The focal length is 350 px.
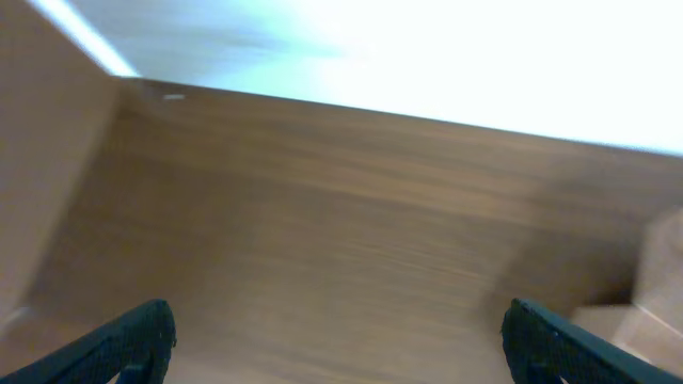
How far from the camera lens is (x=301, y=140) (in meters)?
0.57

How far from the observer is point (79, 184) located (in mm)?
584

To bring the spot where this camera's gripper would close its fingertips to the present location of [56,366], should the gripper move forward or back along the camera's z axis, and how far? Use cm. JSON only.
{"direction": "back", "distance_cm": 3.5}

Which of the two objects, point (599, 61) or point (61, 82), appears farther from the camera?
point (61, 82)

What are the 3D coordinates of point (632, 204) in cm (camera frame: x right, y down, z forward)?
(41.5, 1.6, 49.1)

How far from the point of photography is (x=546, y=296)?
46.0 centimetres

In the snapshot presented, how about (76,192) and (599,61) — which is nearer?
(599,61)

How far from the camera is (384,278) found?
48.7 cm

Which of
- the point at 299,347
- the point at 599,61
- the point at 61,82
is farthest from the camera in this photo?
the point at 61,82

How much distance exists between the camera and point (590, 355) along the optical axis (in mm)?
64

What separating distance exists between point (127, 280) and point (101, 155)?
23.4 cm

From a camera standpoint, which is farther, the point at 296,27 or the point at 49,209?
the point at 49,209

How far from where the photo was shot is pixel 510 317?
0.09m

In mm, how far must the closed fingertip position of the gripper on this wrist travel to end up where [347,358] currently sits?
405

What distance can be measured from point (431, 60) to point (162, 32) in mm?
395

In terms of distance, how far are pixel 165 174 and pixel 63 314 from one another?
252 millimetres

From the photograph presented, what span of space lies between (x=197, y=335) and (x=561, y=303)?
49.7 centimetres

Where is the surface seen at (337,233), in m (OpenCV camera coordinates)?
(-0.008, 0.059, 0.516)

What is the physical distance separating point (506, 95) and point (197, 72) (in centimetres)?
49.4

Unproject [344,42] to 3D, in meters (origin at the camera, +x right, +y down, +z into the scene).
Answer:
(0.001, -0.197, 0.451)

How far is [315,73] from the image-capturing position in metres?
0.52

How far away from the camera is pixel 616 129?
492 millimetres

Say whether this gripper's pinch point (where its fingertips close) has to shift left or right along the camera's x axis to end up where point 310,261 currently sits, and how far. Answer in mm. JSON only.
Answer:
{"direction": "left", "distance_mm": 47}

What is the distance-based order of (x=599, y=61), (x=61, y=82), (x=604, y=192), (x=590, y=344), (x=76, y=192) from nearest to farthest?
(x=590, y=344) → (x=599, y=61) → (x=604, y=192) → (x=61, y=82) → (x=76, y=192)

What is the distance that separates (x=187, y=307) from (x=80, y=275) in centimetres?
18.7

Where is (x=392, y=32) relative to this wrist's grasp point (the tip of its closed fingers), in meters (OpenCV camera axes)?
(0.060, -0.228, 0.323)

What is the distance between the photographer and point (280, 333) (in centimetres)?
47.4
